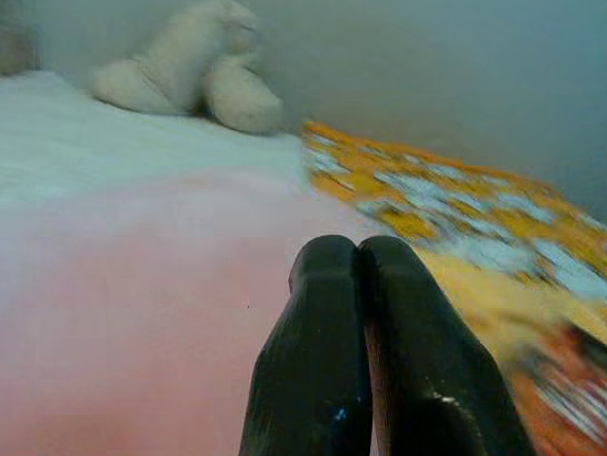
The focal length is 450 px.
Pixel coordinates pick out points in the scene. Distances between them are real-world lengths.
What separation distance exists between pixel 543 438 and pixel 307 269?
0.33 m

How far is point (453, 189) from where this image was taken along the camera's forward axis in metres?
1.03

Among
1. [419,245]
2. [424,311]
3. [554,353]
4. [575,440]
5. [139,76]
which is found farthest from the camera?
[139,76]

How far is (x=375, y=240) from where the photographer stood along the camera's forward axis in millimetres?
96

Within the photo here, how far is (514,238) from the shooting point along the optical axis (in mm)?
791

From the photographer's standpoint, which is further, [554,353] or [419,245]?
[419,245]

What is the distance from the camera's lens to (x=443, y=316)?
0.225 ft

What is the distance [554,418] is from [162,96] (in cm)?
105.4

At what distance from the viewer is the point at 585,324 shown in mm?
403

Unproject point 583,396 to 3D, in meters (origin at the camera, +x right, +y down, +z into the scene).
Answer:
(0.217, 0.131, 0.339)

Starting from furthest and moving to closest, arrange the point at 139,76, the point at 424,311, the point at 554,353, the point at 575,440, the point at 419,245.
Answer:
the point at 139,76, the point at 419,245, the point at 554,353, the point at 575,440, the point at 424,311

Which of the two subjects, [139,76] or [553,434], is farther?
[139,76]

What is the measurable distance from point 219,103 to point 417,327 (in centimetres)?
113.2

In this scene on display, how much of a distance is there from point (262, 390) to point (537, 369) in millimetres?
375

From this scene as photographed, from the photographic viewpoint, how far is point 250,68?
115.3 centimetres

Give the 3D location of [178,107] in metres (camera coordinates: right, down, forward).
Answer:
(-0.320, -0.310, 1.136)

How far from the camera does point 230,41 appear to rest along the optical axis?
43.63 inches

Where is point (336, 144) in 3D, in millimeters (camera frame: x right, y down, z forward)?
(89, -230, 1203)

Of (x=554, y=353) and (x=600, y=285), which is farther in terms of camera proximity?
(x=600, y=285)

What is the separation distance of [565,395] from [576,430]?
30 millimetres

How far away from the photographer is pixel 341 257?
8.6 centimetres

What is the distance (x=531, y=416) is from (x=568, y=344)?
86 millimetres

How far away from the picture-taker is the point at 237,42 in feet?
3.66
